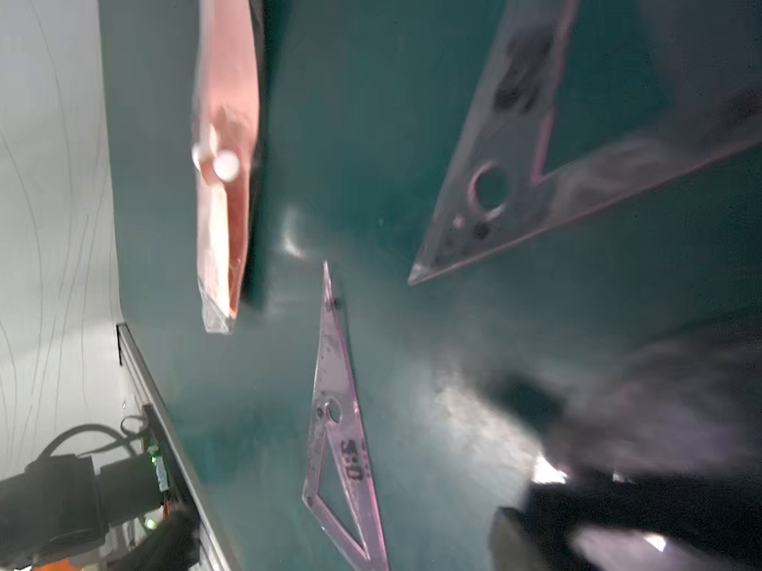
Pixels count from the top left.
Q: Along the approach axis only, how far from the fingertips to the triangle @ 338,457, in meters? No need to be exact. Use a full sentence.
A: The triangle @ 338,457 lies ahead of the gripper tips, along the gripper axis, by 0.06 meters.
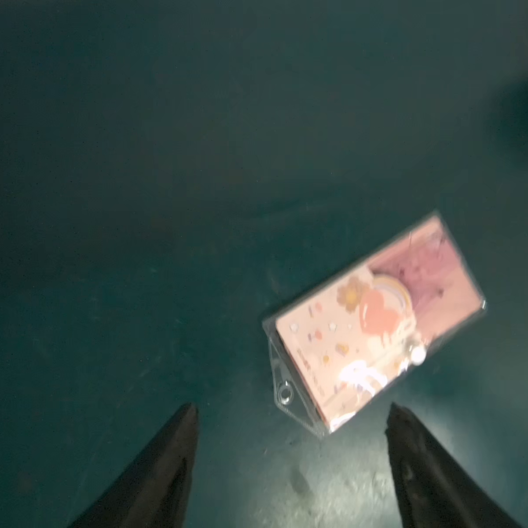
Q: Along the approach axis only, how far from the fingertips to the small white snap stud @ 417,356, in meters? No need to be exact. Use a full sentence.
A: The small white snap stud @ 417,356 lies ahead of the gripper tips, along the gripper axis, by 0.11 meters.
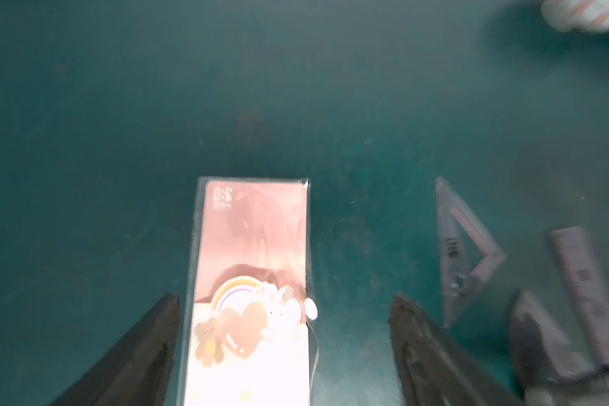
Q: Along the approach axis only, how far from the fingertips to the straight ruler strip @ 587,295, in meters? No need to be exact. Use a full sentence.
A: The straight ruler strip @ 587,295 lies ahead of the gripper tips, along the gripper axis, by 0.09 meters.
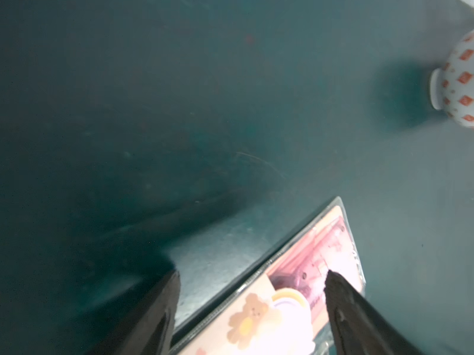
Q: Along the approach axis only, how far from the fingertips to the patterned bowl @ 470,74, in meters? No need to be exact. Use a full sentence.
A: The patterned bowl @ 470,74 lies ahead of the gripper tips, along the gripper axis, by 0.16 meters.
